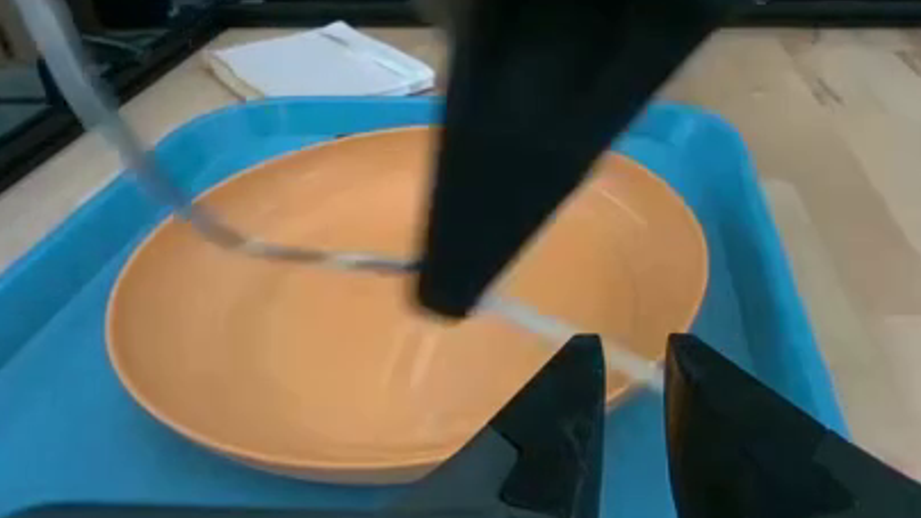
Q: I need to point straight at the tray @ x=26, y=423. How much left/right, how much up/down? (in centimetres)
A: left: 22.0 cm; down: 10.9 cm
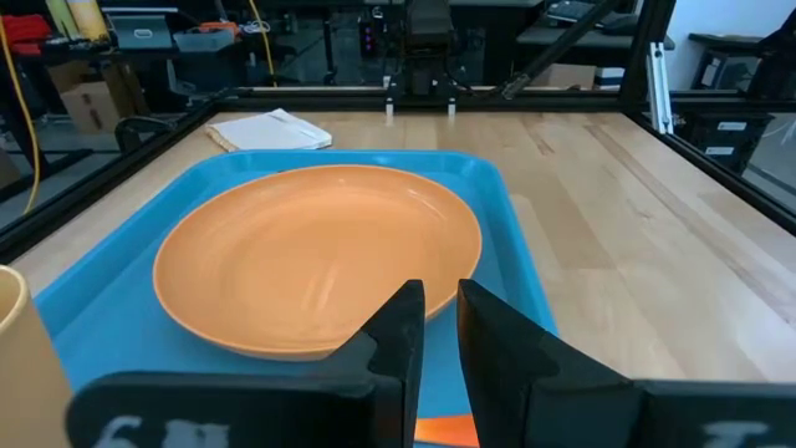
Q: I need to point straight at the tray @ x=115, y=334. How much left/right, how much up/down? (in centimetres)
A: left: 21.3 cm; down: 11.1 cm
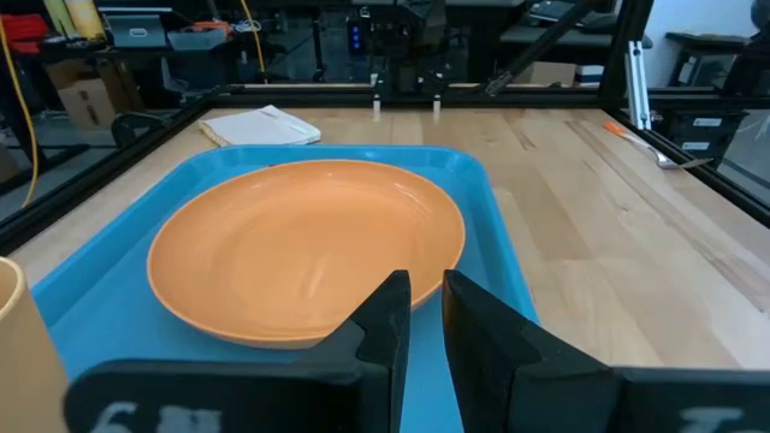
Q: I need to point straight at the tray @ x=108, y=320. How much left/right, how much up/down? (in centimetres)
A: left: 21.5 cm; down: 10.9 cm
